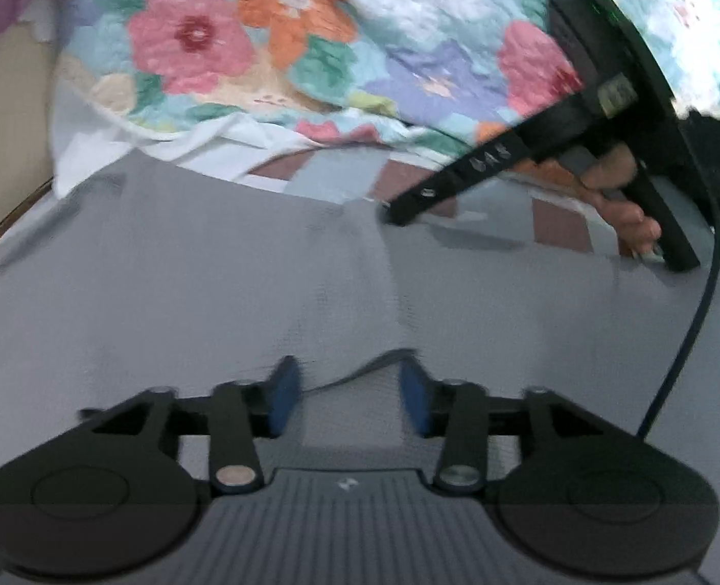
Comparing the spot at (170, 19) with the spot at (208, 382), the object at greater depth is the spot at (170, 19).
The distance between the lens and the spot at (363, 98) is three hundred eighteen millimetres.
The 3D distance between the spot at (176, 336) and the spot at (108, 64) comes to two hundred seventy-six millimetres.
